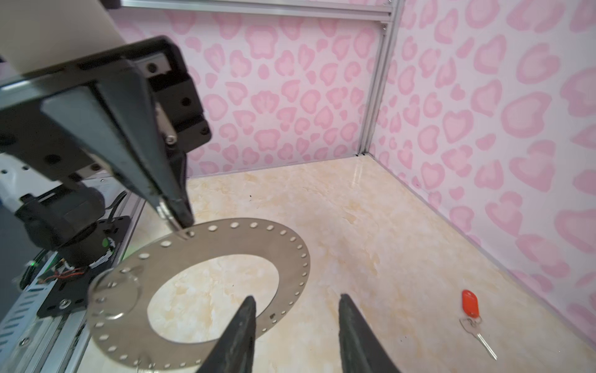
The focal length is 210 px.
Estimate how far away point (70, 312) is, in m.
0.322
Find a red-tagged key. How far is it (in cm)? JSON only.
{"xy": [468, 298], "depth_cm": 35.8}
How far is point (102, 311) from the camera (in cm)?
9.6
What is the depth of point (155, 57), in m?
0.131
